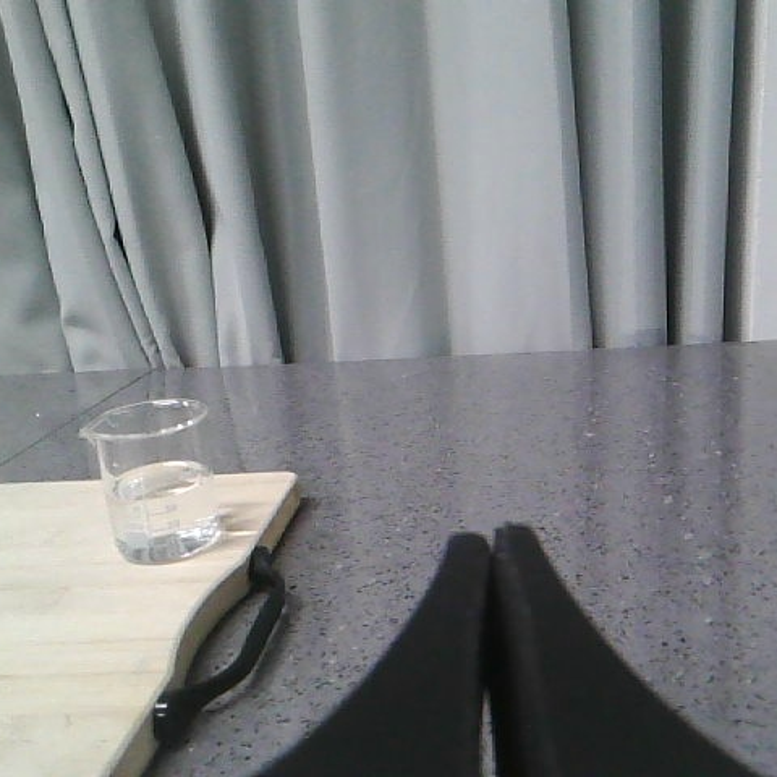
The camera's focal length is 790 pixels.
<question>Still short of the wooden board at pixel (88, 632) after the jaws advance 12in straight ahead?</question>
<answer>No</answer>
<question>In the wrist camera image, what side-to-side and up-down translation aligns the tool tip with the wooden board?</question>
<answer>It needs 5.9in to the left and 4.9in down.</answer>
